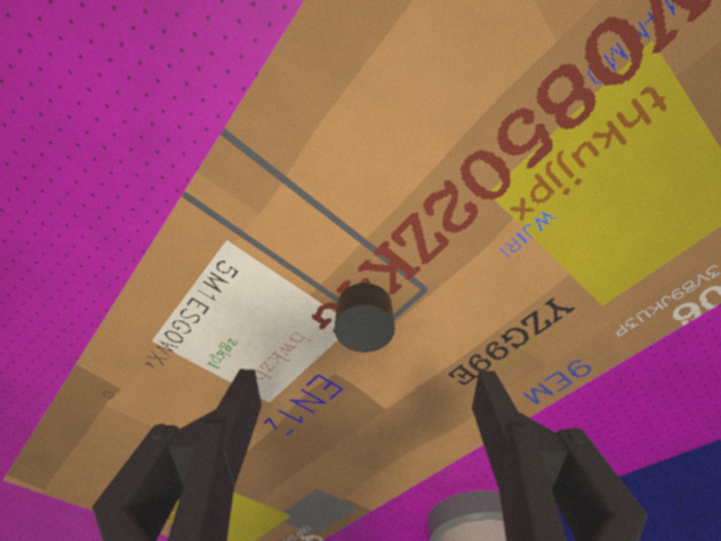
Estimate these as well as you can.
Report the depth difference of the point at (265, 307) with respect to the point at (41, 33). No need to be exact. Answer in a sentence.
Depth-wise, the point at (265, 307) exceeds the point at (41, 33) by 7 cm.
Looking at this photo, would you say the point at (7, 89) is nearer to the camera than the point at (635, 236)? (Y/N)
Y
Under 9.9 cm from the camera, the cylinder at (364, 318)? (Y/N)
N
